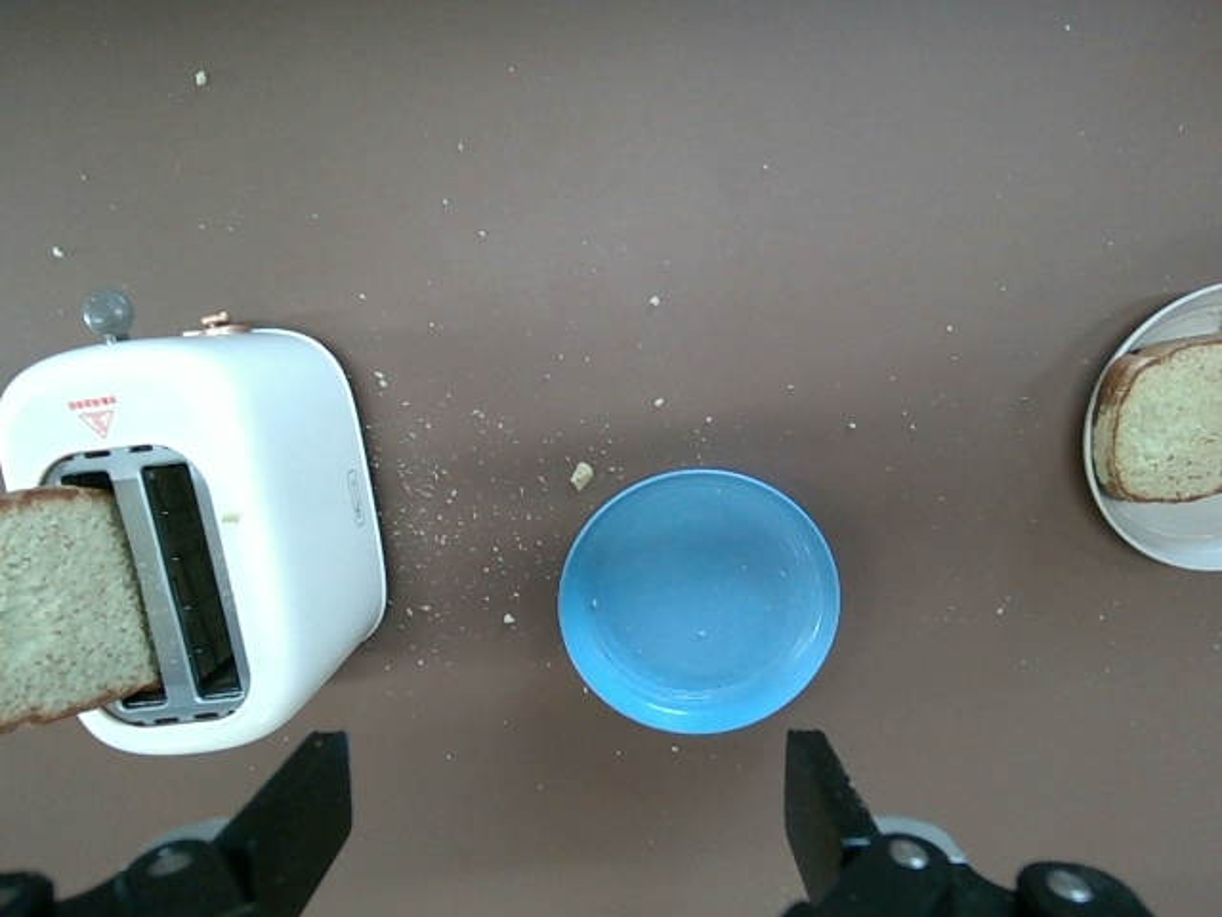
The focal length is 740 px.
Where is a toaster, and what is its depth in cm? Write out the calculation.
Position in the image: (218, 430)
Edge pixels: (147, 339), (271, 731)
Apparent size = sqrt((271 - 147)^2 + (731 - 339)^2) = 411 px
Physical size ≈ 21.4 cm
Depth = focal length * physical size / apparent size = 740 * 21.4 / 411 = 38.5 cm
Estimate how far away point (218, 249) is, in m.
0.502
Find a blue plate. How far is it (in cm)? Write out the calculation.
Position in the image: (697, 583)
Edge pixels: (560, 601), (839, 601)
Apparent size = 839 - 560 = 279 px
Physical size ≈ 19.8 cm
Depth = focal length * physical size / apparent size = 740 * 19.8 / 279 = 52.5 cm
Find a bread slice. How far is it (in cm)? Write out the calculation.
Position in the image: (79, 654)
Edge pixels: (79, 488), (79, 711)
Apparent size = 711 - 488 = 223 px
Physical size ≈ 10.7 cm
Depth = focal length * physical size / apparent size = 740 * 10.7 / 223 = 35.5 cm
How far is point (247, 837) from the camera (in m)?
0.114
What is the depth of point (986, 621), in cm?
54.8
